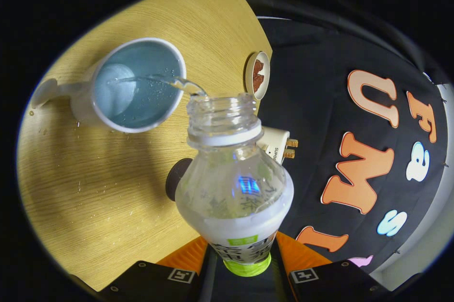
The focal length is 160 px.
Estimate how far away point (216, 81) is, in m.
0.339
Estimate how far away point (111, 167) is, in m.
0.176
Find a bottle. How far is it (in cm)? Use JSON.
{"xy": [235, 190], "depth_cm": 7.0}
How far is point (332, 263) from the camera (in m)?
0.071
